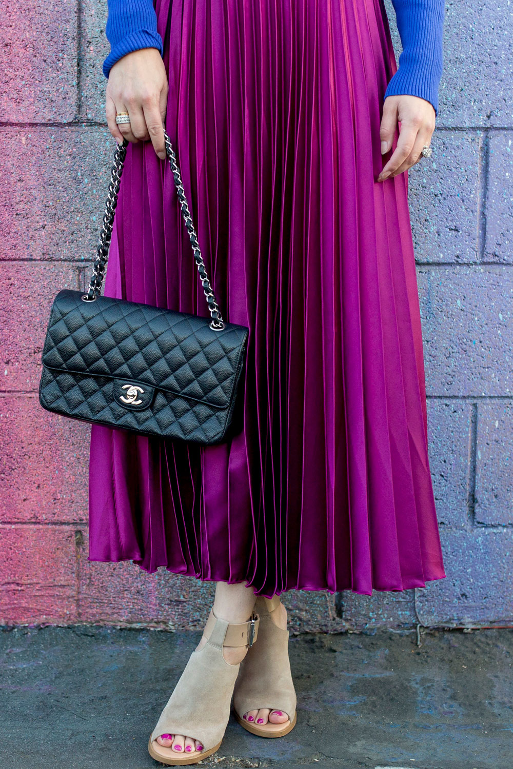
[INFO] true-size winner the beige suede ankle boot at column 203, row 693 vs the black quilted handbag: The black quilted handbag.
[INFO] width across the black quilted handbag: 0.258 m.
[INFO] physical length of the quilted leather flap: 0.234 m.
